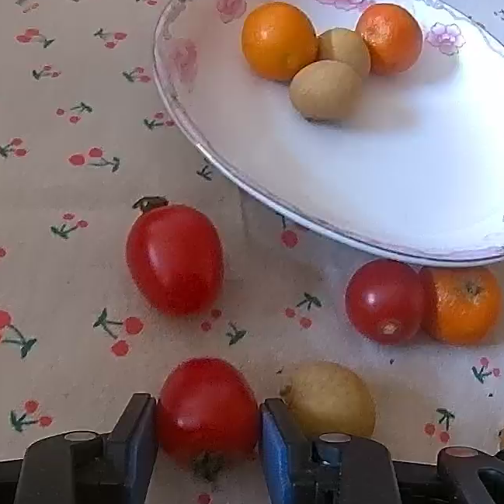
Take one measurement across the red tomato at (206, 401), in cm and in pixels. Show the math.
True size ≈ 2.6 cm
Opposite edges: (204, 357), (210, 456)
Size in the image = sqrt((210 - 204)^2 + (456 - 357)^2) = 99 px
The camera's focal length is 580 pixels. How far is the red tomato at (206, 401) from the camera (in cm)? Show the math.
Distance from the camera = focal length * true size / size in the image = 580 * 2.6 / 99 = 15.2 cm
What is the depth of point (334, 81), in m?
0.223
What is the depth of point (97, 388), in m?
0.173
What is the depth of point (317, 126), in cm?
23.7
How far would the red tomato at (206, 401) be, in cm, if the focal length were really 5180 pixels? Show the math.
Distance from the camera = focal length * true size / size in the image = 5180 * 2.6 / 99 = 136.0 cm
